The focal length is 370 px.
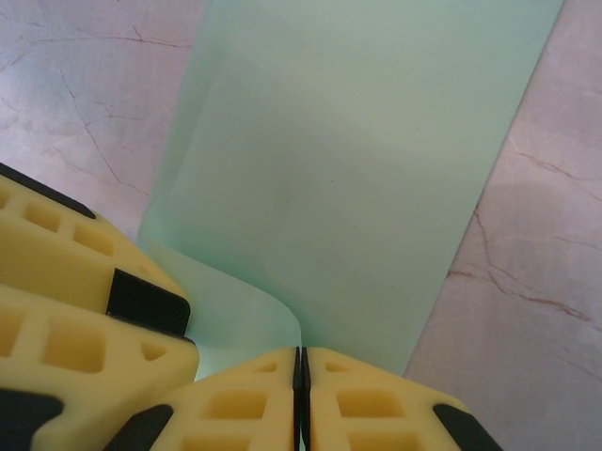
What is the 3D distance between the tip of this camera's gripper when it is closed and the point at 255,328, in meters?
0.018

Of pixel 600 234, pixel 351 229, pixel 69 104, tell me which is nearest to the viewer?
pixel 600 234

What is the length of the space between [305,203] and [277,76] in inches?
1.50

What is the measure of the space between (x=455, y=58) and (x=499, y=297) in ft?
0.182

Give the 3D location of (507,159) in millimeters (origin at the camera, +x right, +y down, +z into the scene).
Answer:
(46, -15, 80)

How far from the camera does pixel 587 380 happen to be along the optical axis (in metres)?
0.074

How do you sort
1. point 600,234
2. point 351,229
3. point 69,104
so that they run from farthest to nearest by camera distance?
point 69,104, point 351,229, point 600,234

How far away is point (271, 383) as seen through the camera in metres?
0.070

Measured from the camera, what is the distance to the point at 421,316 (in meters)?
0.087

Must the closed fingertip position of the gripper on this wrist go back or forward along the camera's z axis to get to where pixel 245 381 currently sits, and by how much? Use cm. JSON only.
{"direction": "back", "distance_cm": 2.2}

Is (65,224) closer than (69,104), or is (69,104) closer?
(65,224)

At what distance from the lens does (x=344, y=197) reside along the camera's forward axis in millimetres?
96

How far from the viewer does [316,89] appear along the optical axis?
101 millimetres

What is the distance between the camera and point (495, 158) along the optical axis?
0.082 meters

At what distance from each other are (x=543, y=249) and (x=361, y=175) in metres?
0.043

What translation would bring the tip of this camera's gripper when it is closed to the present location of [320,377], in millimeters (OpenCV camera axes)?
(3, -6, -21)

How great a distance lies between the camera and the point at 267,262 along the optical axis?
10.6cm

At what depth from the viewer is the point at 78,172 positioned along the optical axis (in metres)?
0.144

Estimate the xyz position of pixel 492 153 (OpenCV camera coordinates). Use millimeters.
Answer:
(44, -16, 82)

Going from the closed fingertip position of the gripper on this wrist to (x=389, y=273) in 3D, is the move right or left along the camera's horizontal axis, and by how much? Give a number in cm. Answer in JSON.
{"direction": "right", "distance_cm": 2.1}

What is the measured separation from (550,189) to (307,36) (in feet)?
0.237

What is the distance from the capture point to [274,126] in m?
0.106

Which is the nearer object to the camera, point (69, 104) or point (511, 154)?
point (511, 154)

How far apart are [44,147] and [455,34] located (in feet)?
0.522

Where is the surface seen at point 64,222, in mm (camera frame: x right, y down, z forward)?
(-55, -1, 87)

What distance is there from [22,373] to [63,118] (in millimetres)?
132

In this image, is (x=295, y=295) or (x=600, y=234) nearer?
(x=600, y=234)
